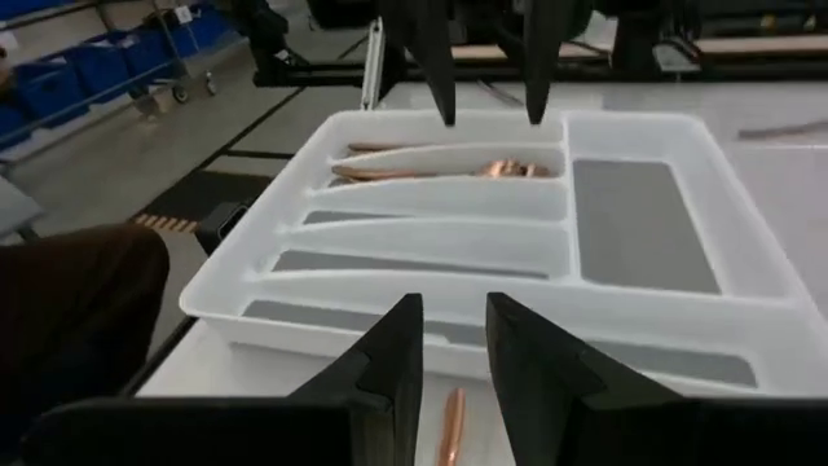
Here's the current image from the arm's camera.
Say the move that gets the fingers lined up with the slim copper handle at <456, 403>. Give it in centimetres.
1.5 cm right, then 13.0 cm down.

Teleop check — nudging the hand 20 cm forward, would it still be short of the slim copper handle at <456, 403>? Reply YES or NO.
NO.

